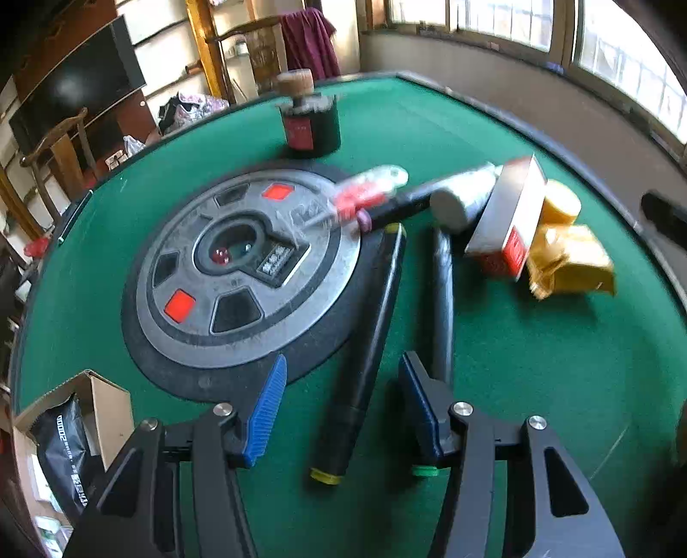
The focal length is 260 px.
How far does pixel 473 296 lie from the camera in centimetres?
14.5

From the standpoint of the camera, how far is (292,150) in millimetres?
257

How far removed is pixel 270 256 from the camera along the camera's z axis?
17.3 centimetres

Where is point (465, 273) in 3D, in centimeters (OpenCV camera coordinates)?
(7.8, -1.0, 15.4)

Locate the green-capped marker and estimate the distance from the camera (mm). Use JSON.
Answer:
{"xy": [442, 301], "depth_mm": 134}

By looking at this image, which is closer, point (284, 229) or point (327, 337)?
point (327, 337)

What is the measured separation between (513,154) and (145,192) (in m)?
0.48

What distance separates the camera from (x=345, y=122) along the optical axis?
0.29 metres

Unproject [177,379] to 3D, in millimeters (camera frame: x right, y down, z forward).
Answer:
(-100, 54, 131)

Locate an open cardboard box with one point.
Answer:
(113, 416)

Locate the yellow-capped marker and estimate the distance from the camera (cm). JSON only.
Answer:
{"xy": [365, 344], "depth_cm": 12.2}

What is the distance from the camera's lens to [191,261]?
0.18m

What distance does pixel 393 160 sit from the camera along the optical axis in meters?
0.23

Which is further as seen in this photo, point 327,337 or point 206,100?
point 206,100

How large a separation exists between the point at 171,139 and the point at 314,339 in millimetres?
513

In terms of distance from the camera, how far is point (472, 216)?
14.9 centimetres

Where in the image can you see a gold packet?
[571, 262]

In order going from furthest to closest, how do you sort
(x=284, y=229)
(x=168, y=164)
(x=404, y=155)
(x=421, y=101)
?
(x=421, y=101)
(x=168, y=164)
(x=404, y=155)
(x=284, y=229)

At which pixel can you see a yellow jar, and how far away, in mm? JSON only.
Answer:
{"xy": [558, 208], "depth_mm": 140}

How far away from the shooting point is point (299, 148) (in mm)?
239

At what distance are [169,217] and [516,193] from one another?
296mm

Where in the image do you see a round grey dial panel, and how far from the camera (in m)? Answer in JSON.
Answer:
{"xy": [241, 266], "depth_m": 0.171}

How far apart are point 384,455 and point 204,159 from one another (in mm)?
365
